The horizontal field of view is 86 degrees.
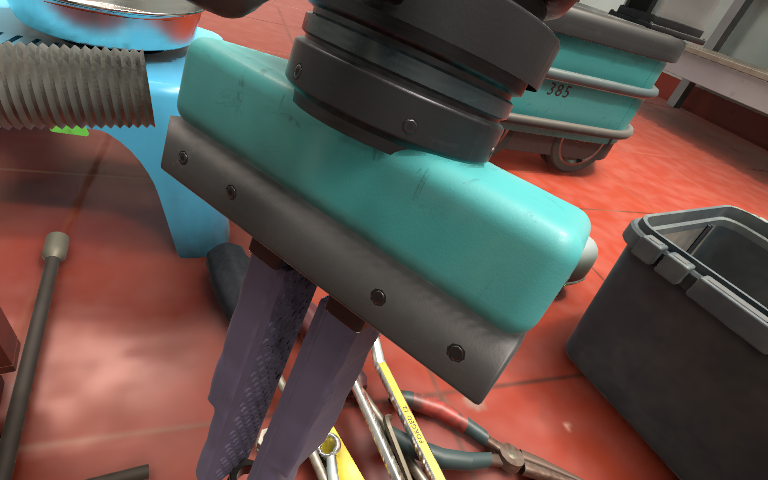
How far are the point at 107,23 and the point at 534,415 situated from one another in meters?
0.45

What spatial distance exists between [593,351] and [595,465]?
0.10m

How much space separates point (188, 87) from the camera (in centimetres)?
12.9

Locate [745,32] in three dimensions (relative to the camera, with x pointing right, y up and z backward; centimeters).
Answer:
(147.0, 84.4, -168.5)

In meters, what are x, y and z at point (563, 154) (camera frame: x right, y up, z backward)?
(0.341, 0.163, -0.788)

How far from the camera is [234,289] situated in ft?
1.08

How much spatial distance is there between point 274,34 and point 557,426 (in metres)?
1.12

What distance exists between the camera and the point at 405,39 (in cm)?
8.7

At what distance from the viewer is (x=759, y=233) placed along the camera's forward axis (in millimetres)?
413

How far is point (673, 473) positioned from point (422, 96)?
0.40 meters

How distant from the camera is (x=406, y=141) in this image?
96mm

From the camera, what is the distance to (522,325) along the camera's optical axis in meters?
0.09

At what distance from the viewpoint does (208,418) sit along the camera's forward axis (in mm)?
277

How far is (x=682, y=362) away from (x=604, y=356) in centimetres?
6.5

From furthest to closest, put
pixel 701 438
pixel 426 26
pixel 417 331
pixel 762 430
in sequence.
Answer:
pixel 701 438, pixel 762 430, pixel 417 331, pixel 426 26

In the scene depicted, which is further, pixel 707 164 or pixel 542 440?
pixel 707 164

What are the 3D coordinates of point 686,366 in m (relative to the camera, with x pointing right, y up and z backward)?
(0.230, -0.096, -0.315)

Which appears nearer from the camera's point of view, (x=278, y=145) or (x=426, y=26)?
(x=426, y=26)

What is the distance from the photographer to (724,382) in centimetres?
29.4

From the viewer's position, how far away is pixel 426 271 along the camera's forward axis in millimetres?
100

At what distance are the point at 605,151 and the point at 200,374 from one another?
2.703 feet

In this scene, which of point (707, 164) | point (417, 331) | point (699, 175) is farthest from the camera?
point (707, 164)

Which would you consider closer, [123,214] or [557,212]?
[557,212]
